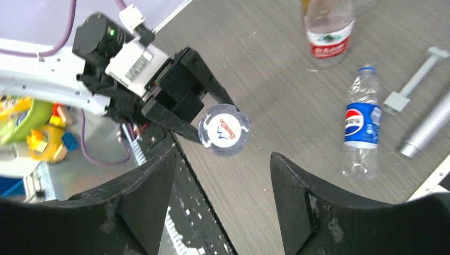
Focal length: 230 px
(1) How far is the bottle seen at [363, 115] laterally from where the fingertips are? Answer in inches. Round it.
Solution: 10 inches to the right
(2) how far is the bottle seen at [363, 115] in front of gripper along the direction its pointing
Answer in inches. Round it.
Solution: 8 inches
